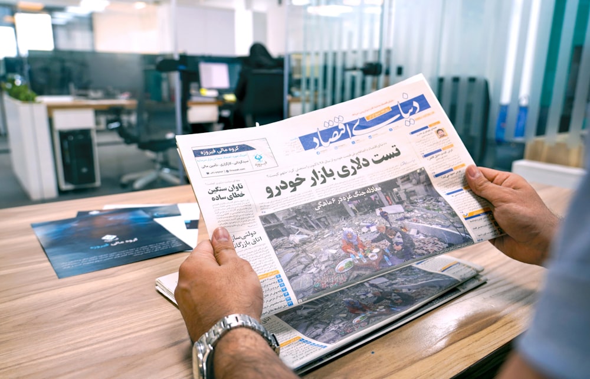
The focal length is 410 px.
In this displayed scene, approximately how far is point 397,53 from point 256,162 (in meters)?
2.45

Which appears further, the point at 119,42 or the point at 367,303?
the point at 119,42

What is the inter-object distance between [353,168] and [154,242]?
14.7 inches

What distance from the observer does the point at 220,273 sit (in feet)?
1.44

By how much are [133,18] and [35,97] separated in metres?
1.71

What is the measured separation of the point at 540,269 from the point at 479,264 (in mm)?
90

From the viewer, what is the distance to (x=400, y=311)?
0.49 meters

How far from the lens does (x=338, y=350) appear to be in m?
0.43

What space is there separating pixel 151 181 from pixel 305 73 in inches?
70.6

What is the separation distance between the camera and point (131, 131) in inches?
142

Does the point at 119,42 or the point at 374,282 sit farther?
the point at 119,42

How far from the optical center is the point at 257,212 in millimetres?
503

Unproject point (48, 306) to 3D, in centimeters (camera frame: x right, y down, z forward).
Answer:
(-31, 15, 51)

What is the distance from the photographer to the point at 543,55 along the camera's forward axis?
1.81 m

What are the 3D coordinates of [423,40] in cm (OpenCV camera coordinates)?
(78, -90, 249)

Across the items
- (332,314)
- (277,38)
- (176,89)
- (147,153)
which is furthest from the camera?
(277,38)

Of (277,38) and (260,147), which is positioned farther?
(277,38)

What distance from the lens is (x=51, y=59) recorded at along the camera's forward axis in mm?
3834

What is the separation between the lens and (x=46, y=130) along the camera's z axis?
3.38m

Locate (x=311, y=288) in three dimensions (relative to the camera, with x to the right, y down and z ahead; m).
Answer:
(0.02, 0.11, 0.47)

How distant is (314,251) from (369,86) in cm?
263

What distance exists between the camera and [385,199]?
0.57 metres

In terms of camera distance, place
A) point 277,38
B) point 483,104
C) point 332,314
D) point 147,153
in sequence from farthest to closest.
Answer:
point 277,38 > point 147,153 > point 483,104 > point 332,314
